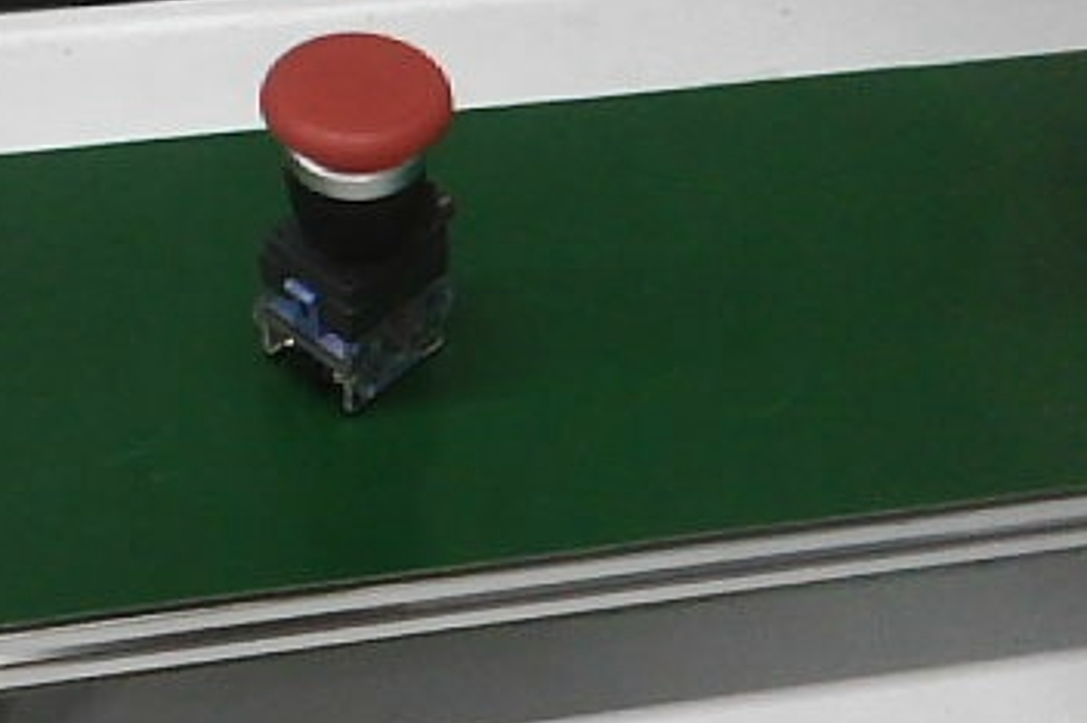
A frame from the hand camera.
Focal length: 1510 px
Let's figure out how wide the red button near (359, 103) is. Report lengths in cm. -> 3.7 cm
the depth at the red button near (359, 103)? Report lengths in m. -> 0.288 m
